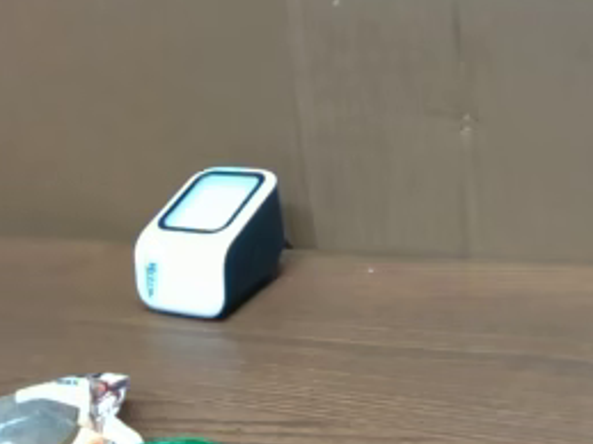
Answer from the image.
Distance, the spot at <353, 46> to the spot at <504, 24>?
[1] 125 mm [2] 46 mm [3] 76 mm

[1]

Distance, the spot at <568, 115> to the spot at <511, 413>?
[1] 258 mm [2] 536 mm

[1]

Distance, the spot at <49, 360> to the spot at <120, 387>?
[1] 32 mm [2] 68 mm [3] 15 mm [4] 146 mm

[4]

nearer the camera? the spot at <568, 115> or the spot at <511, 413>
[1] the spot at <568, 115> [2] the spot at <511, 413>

[2]

